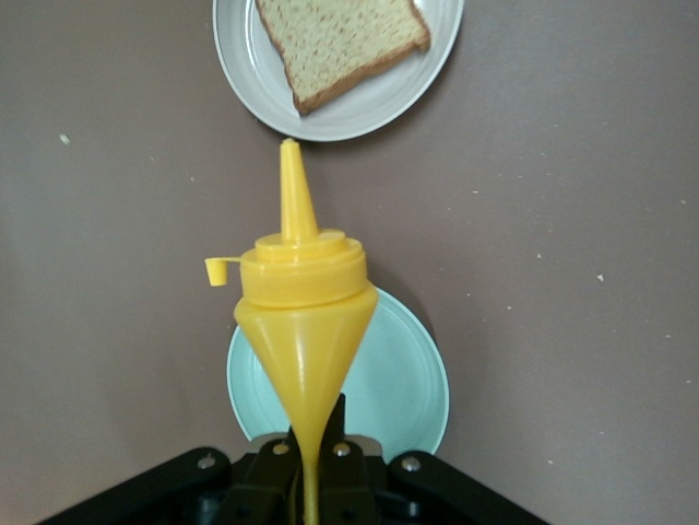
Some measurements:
How far off is the yellow bottle at 304,328 from whoever took this picture? Reply in plain English.

About 11.5 centimeters from the camera.

How far from the camera would you say the point at 394,395 is? Reply in plain English.

Estimated at 36.6 centimeters.

Find the distance between the point at 49,471 and the camera. Reply in plain English.

The point at 49,471 sits about 50.6 centimeters away.

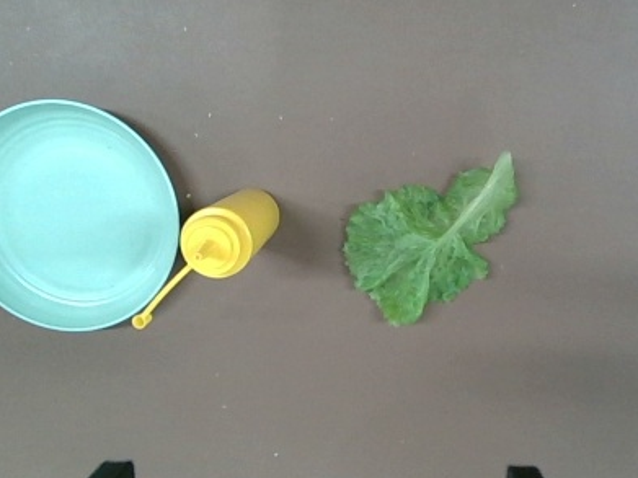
How far off is the green lettuce leaf at 429,237 from whoever took this picture? Reply in plain English.

About 52.8 centimeters from the camera.

How far from the camera would you say the point at 384,248 is? Reply in plain English.

Estimated at 54.1 centimeters.

Find the distance between the point at 70,439 and the camera. Reply in plain English.

The point at 70,439 sits about 61.8 centimeters away.

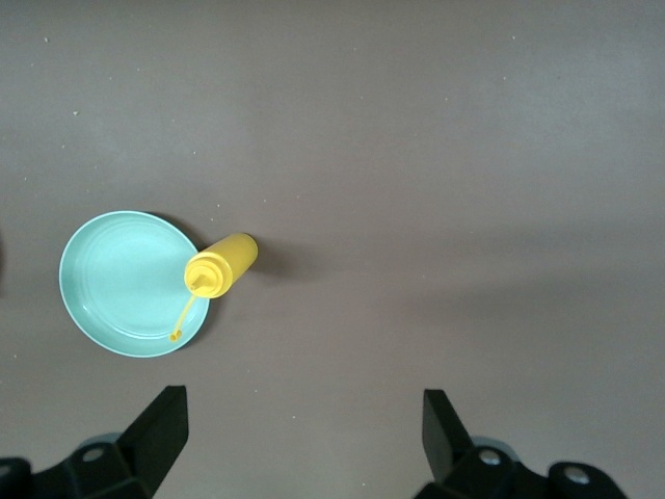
How far off is the point at 648,232 from whoever took this picture? Reply in plain English.

About 51.6 centimeters from the camera.

How far from the camera would you say the table at 301,416 is? Reply in plain English.

Estimated at 58.1 centimeters.

Find the distance between the point at 61,235 and the camera. Reply in plain English.

The point at 61,235 sits about 53.5 centimeters away.

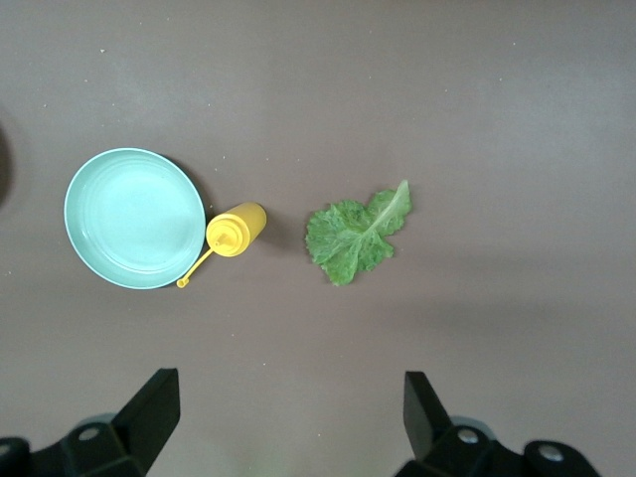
How far off is the yellow squeeze bottle at 236,229 from whoever took this picture? Reply in plain English.

About 40.4 centimeters from the camera.

How far from the camera would you say the green lettuce leaf at 357,232 is? Reply in plain English.

Estimated at 53.4 centimeters.

Find the distance between the mint-green plate at 134,220 and the camera. Reply in plain English.

The mint-green plate at 134,220 sits about 55.1 centimeters away.

